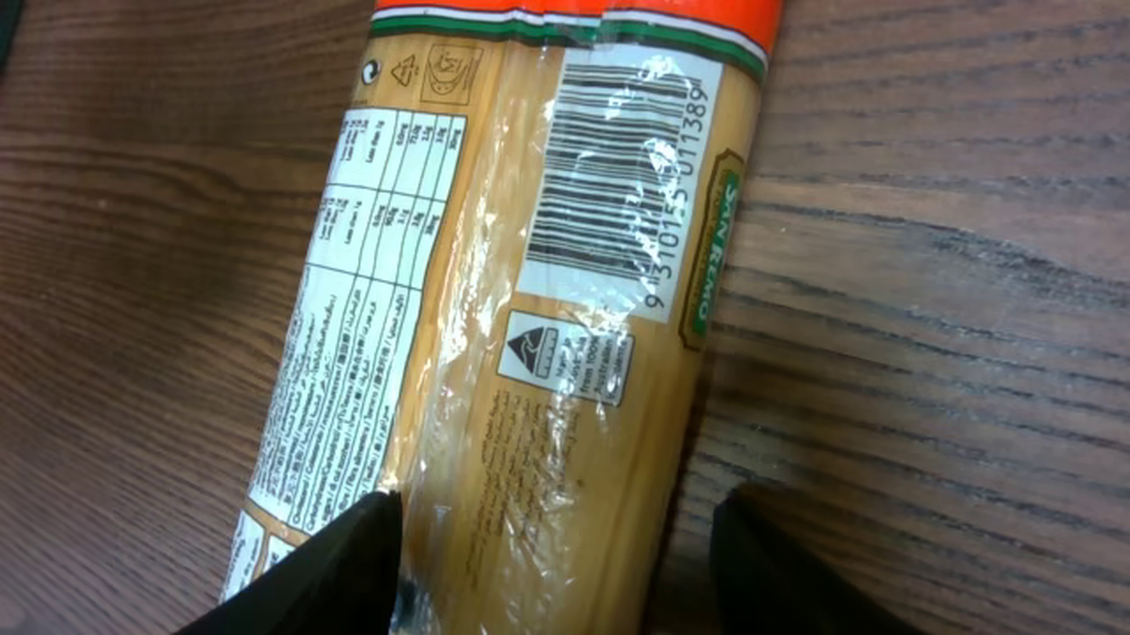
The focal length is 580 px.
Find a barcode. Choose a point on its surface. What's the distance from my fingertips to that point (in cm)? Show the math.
Where the fingertips would meet: at (558, 525), depth ≈ 9.5 cm
Barcode: at (629, 126), depth ≈ 9.3 cm
Ahead = object depth − fingertip depth = 9.3 − 9.5 = -0.2 cm
Right of the fingertips ≈ 1.1 cm
Down from the fingertips ≈ -6.6 cm
Straight-line distance = √(ahead² + right² + down²) = √((-0.2)² + 1.1² + (-6.6)²) = 6.7 cm
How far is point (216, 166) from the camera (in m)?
0.183
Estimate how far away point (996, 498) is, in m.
0.088
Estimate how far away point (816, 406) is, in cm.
10.1
